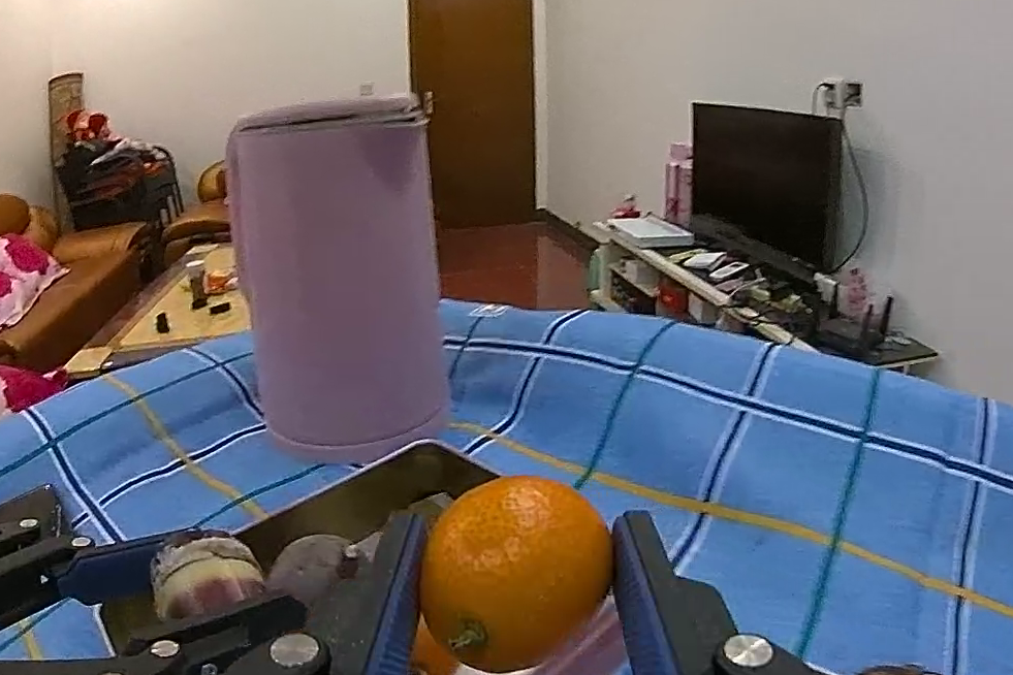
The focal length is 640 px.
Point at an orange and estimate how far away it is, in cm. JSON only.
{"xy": [515, 569], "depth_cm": 10.2}
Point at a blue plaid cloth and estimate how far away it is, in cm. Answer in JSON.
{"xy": [871, 518], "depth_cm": 30.0}
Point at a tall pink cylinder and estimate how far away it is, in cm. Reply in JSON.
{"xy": [326, 183], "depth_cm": 34.1}
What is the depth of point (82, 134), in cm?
317.5
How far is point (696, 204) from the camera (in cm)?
221.8
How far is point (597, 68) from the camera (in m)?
3.246
